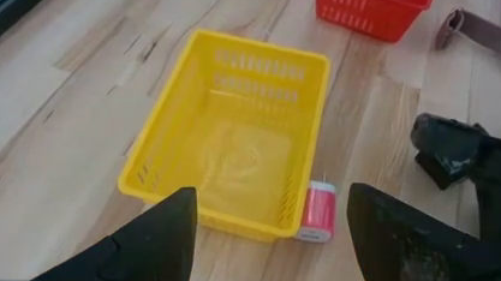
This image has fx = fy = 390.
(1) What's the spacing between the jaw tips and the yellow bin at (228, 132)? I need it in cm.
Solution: Approx. 22.2 cm.
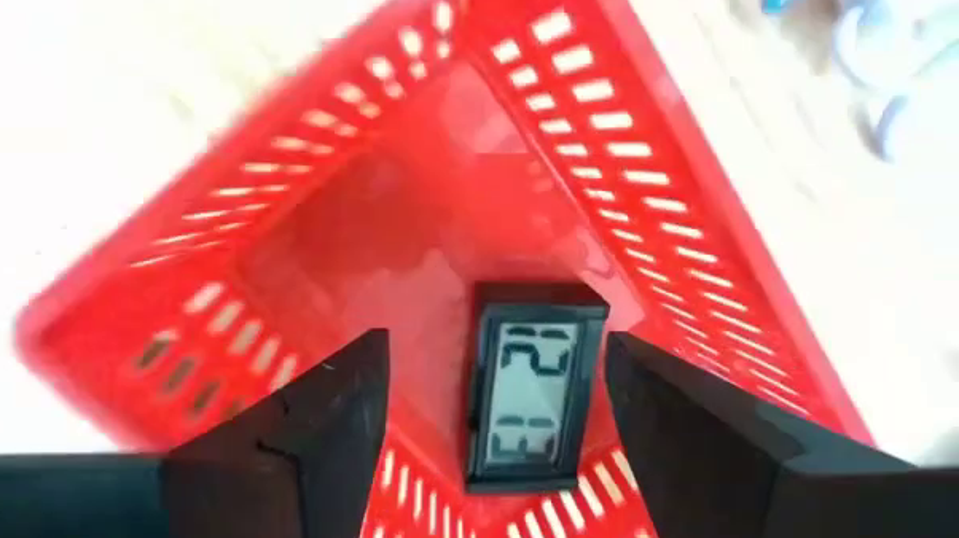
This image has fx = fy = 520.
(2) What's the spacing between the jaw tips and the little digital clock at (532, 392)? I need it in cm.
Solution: Approx. 4.3 cm.
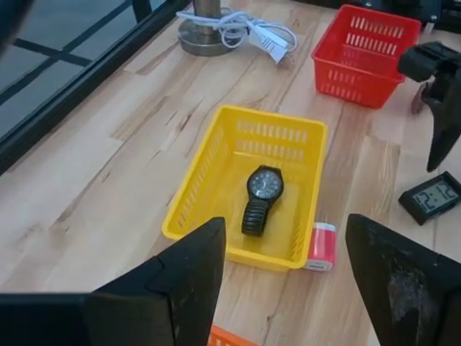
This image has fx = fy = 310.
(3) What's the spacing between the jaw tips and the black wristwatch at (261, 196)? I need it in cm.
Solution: Approx. 19.4 cm.
